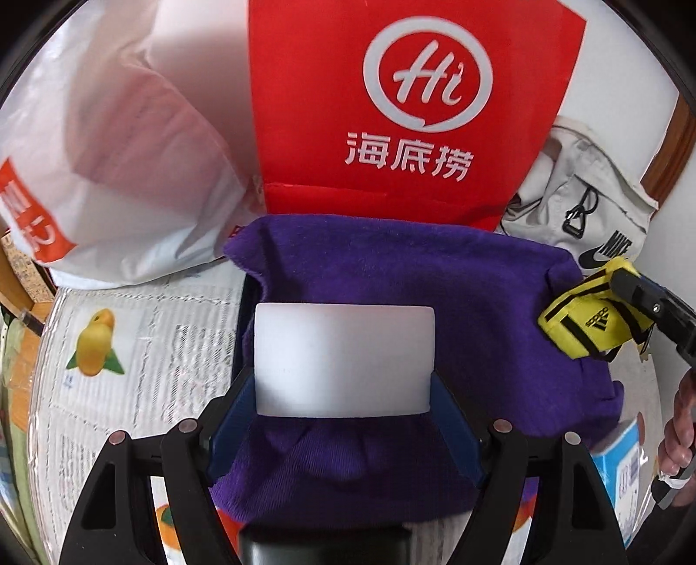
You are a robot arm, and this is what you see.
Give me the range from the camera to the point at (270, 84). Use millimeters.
122 millimeters
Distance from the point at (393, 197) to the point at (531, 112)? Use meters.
0.139 meters
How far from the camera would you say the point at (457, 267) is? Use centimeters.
22.9 centimeters
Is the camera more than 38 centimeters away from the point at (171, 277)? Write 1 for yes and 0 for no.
0
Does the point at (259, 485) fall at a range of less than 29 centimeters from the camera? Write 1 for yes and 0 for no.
1
